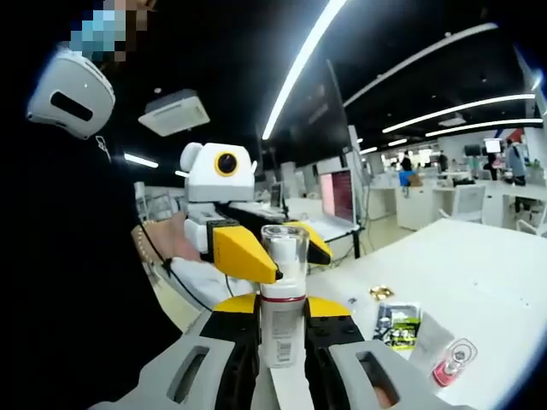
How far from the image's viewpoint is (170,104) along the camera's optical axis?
65.15 inches

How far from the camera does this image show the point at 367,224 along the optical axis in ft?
11.259

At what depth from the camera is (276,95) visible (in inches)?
103.01

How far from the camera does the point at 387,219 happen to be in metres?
3.417

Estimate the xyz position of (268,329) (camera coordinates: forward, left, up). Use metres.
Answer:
(0.099, 0.010, -0.076)

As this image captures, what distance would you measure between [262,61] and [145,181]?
15.517ft

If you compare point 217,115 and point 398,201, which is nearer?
point 398,201

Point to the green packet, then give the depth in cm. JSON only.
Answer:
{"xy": [397, 325], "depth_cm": 29.6}

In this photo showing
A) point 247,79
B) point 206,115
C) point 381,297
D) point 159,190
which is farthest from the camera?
point 159,190

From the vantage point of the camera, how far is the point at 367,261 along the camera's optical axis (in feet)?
2.138

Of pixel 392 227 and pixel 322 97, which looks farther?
pixel 392 227

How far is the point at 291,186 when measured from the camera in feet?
18.494

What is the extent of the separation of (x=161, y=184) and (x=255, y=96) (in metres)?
4.018

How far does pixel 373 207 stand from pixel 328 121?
351.4 cm

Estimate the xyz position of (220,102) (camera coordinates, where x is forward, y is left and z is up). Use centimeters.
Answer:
(247.0, 108.6, 186.1)

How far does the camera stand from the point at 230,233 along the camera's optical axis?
0.325ft

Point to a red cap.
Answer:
[444, 372]

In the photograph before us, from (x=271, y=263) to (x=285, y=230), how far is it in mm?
28

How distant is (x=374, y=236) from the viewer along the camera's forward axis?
2.746 m
